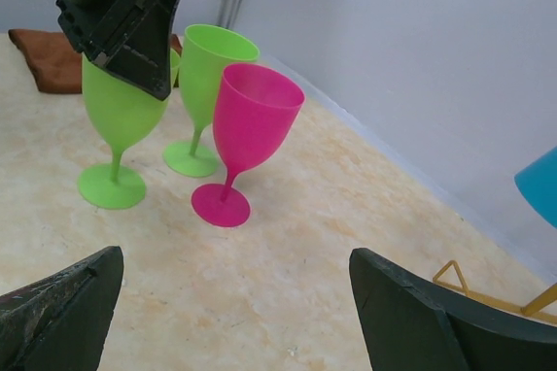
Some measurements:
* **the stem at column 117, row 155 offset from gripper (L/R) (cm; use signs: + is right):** -13.0
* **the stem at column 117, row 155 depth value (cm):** 39.6
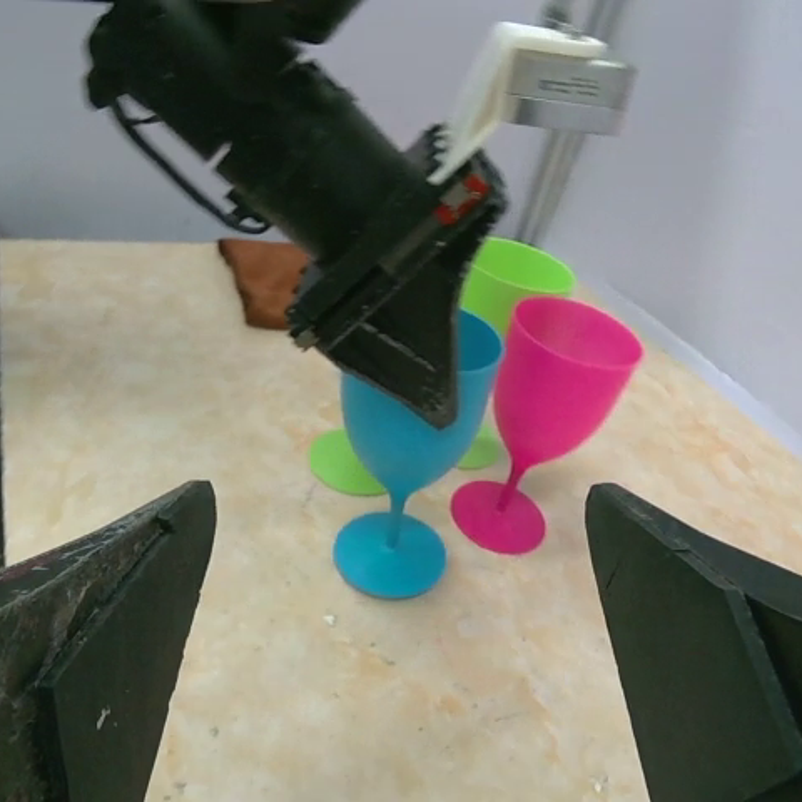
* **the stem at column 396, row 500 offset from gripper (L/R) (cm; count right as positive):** -0.8
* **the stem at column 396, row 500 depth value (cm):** 38.5
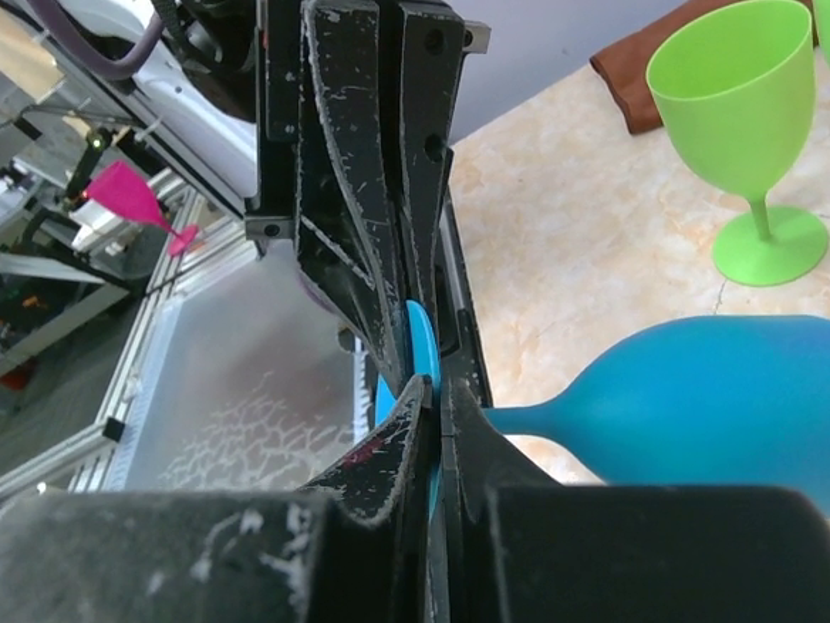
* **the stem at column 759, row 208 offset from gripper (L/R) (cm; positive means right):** 20.9
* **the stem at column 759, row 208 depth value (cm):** 37.1
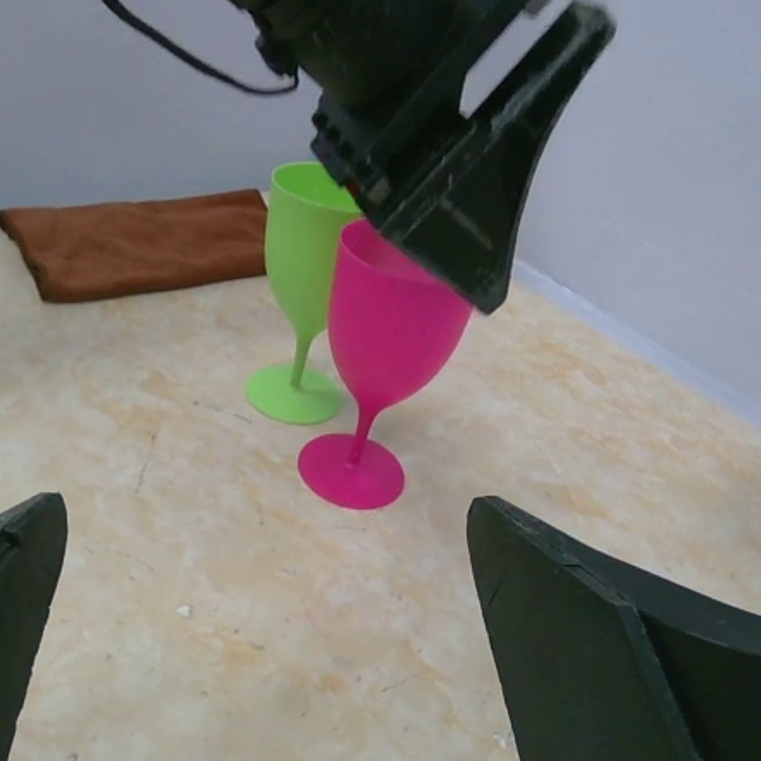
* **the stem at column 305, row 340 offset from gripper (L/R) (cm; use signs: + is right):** 2.0
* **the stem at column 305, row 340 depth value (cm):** 48.5
